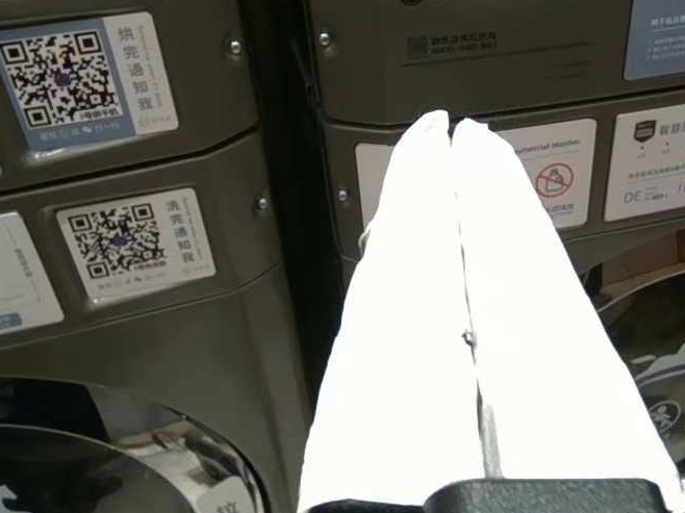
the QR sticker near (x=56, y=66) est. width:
6.1 cm
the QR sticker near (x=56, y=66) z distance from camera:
43.5 cm
